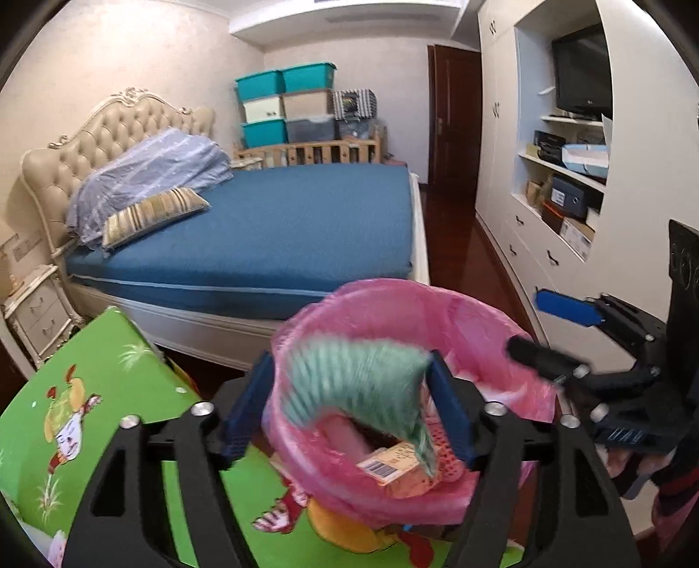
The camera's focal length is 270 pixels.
How far does the camera sit from the spot at pixel (346, 88), in meters? Roughly is fine. -> ~3.0 m
Depth reading at the pink liner seen at (393, 290), in meters? Roughly is fine. -> ~0.3 m
Range to the spot at pixel (340, 129), in meters? Roughly is fine. -> ~2.6 m
How far into the scene is the orange barcoded box seen at (388, 465), counting from the camera, in meters? Roughly is fine. -> ~0.2 m
Along the viewing direction, how far away is the spot at pixel (545, 154), in meters? Roughly is fine. -> ~1.1 m
Does the spot at pixel (265, 107) lie farther from the camera than the spot at pixel (209, 172)? -> yep
is the spot at pixel (543, 232) closer than 0.6 m to the camera -> nope
